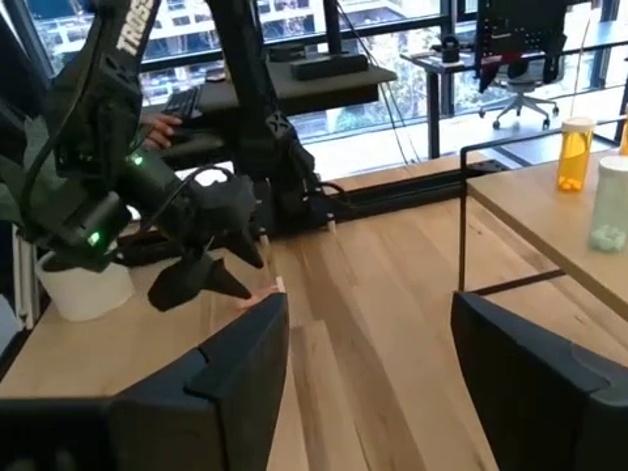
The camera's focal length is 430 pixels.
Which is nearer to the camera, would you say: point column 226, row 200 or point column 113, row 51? point column 113, row 51
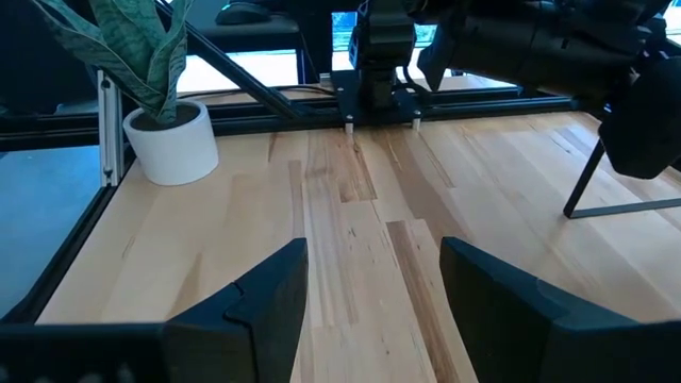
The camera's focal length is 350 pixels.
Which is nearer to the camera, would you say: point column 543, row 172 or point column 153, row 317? point column 153, row 317
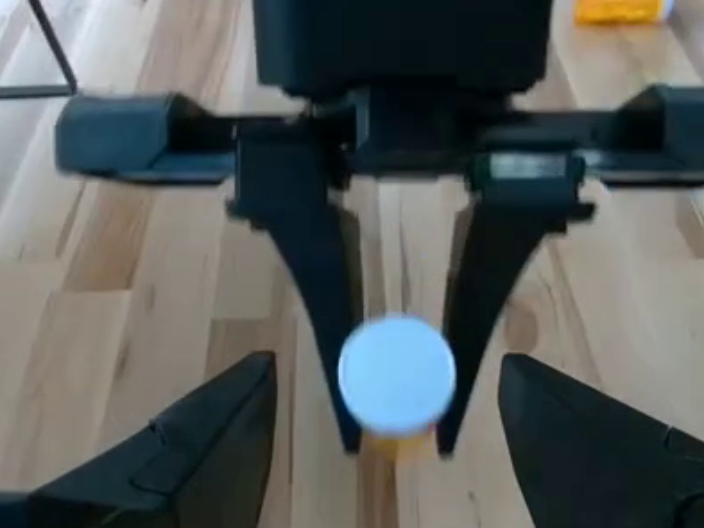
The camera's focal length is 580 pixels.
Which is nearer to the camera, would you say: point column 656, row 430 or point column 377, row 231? point column 656, row 430
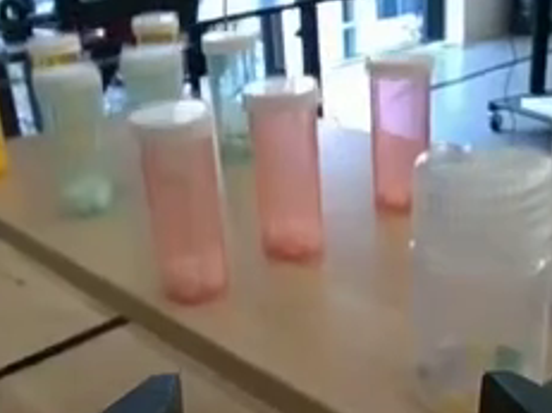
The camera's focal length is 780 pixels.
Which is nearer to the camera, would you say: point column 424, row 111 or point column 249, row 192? point column 424, row 111
